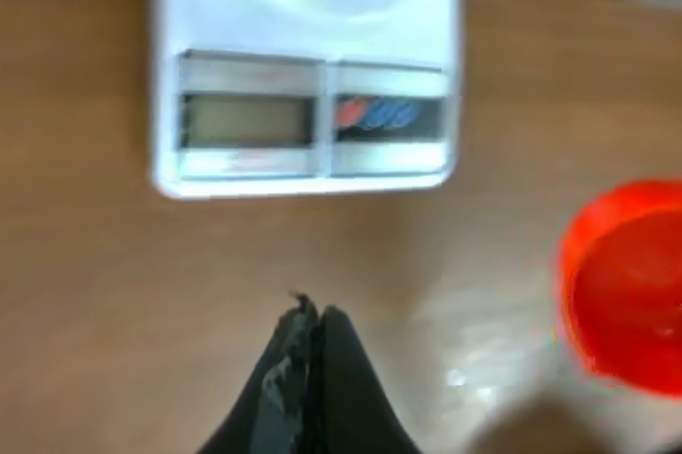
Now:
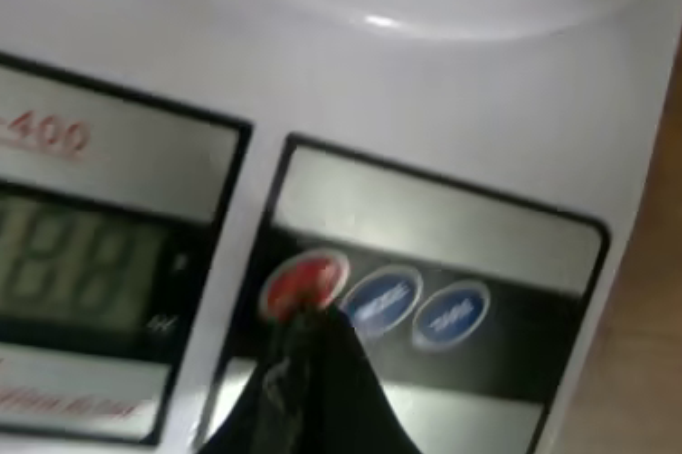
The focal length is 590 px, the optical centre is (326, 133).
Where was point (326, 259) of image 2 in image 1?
[352, 101]
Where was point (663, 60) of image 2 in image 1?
[447, 7]
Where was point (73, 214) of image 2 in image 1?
[275, 101]
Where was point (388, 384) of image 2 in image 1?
[382, 143]
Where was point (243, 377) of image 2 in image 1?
[336, 147]
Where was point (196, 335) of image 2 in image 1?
[318, 135]
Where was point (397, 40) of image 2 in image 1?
[356, 23]
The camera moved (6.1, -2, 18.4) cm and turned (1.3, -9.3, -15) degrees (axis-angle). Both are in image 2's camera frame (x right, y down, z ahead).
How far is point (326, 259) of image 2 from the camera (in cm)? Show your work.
Match in image 1: (352, 101)
Lens distortion: small
With the camera's turn undone = (352, 101) rotated by (-1.3, 9.3, 15) degrees = (454, 134)
Shift in x = 454 - 326 = 128 px
Pixels from centre = 454 - 326 = 128 px
Depth = (focal length · move right - pixels from centre · move ahead) / shift = (590 · 6.1 - 128 · 18.4) / 128 = (3599 - 2355.2) / 128 = 1243.8 / 128 = 9.7 cm
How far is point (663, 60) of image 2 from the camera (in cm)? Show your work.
Match in image 1: (447, 7)
Lens distortion: small
With the camera's turn undone = (447, 7) rotated by (-1.3, 9.3, 15) degrees = (578, 65)
Shift in x = 578 - 663 = -85 px
Pixels from centre = 578 - 326 = 252 px
Depth = (focal length · move right - pixels from centre · move ahead) / shift = (590 · 6.1 - 252 · 18.4) / (-85) = (3599 - 4636.8) / (-85) = -1037.8 / (-85) = 12.2 cm
